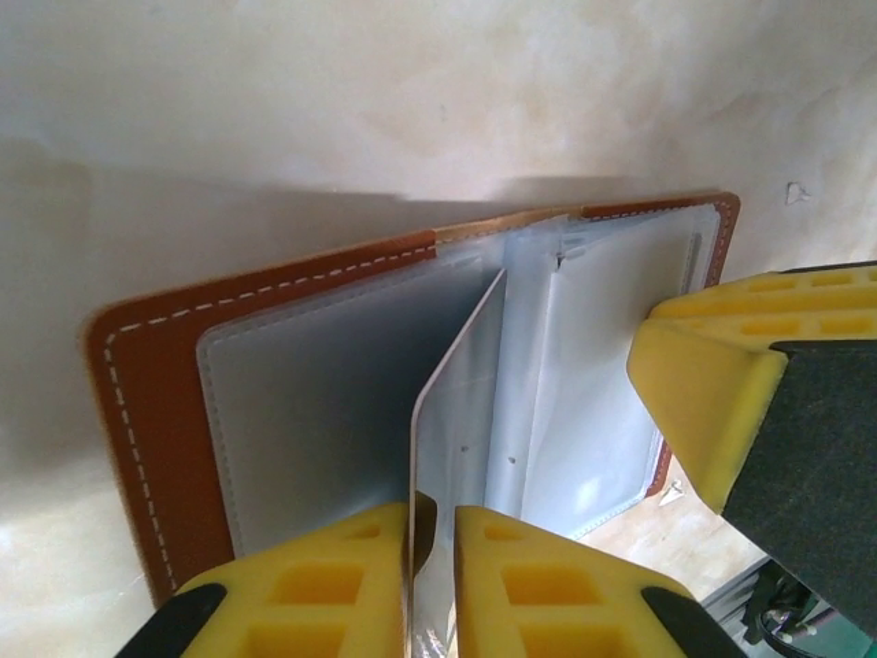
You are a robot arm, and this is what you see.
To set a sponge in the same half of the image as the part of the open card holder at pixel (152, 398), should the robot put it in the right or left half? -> left
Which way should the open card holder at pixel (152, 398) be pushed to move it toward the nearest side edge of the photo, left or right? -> left
